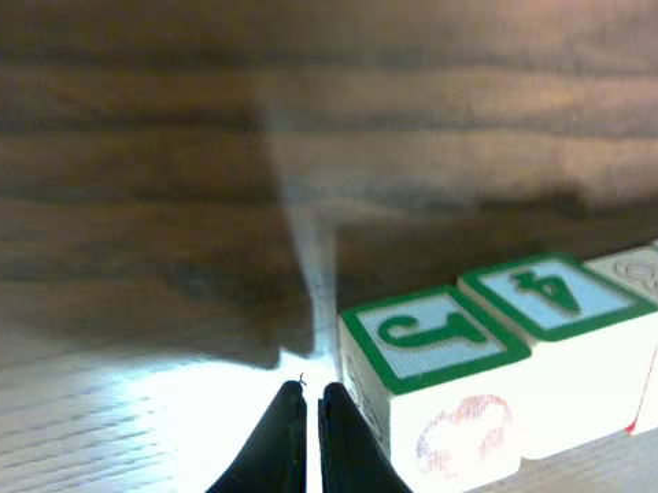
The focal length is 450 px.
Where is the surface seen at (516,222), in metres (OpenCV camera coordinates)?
(0.045, -0.006, 0.108)

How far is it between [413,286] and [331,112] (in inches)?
1.78

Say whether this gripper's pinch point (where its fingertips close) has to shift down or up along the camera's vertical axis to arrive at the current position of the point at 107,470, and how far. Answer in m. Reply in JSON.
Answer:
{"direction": "down", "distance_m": 0.017}

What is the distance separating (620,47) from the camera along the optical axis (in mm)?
99

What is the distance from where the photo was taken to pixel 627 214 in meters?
0.119

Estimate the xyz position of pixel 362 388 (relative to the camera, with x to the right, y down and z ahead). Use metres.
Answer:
(0.007, 0.029, 0.090)

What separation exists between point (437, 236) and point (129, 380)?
0.074 meters

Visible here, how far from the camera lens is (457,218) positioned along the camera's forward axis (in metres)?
0.103

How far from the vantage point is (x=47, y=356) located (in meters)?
0.085

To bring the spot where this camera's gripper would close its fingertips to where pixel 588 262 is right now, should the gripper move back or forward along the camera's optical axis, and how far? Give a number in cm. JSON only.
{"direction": "forward", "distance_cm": 2.6}

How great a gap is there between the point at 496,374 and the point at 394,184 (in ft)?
0.138

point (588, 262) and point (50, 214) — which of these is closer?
point (50, 214)

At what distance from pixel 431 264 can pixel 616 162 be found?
53 millimetres

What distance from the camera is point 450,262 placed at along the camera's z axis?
107 mm

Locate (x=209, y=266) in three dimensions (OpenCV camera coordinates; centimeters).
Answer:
(-2.4, 0.4, 8.8)

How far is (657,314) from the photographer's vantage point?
87mm

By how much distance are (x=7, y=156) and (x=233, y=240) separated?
40mm

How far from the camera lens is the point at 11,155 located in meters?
0.071

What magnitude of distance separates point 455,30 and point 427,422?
2.88 inches

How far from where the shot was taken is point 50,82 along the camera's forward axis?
0.069m

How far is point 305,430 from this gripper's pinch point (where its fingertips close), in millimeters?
17

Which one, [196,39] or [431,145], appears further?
[431,145]

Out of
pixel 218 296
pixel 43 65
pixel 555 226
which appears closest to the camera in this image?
pixel 43 65

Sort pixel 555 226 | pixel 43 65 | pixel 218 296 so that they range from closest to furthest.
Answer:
pixel 43 65
pixel 218 296
pixel 555 226

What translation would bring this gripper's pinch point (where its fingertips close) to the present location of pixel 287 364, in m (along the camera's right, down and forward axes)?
(-0.005, -0.006, 0.008)

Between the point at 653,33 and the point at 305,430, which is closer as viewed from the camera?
the point at 305,430

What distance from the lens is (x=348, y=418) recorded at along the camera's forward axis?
75mm
